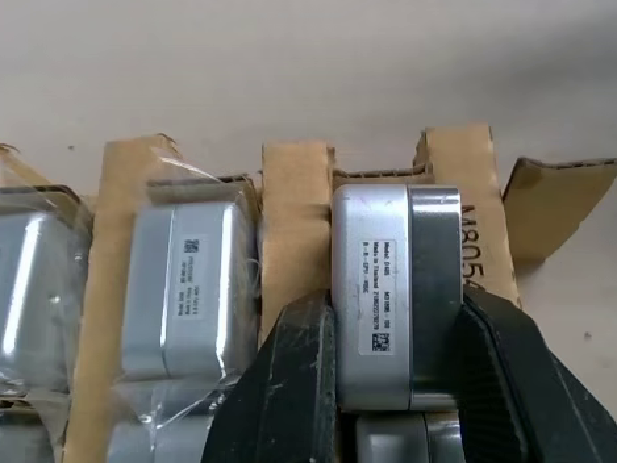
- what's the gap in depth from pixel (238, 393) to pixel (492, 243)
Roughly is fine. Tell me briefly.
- 5 cm more distance.
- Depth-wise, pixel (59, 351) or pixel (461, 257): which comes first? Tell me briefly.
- That's pixel (461, 257).
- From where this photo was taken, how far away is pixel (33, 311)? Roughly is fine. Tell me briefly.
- Around 12 cm.
